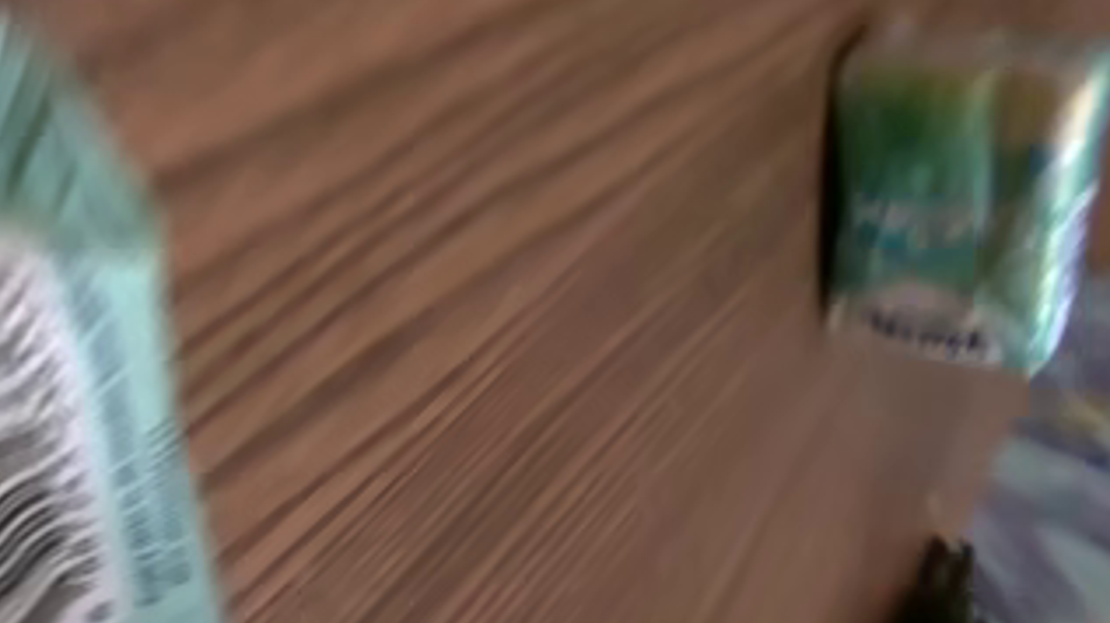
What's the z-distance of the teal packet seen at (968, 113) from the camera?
About 235 millimetres.
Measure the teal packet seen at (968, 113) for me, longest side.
About 74 millimetres.
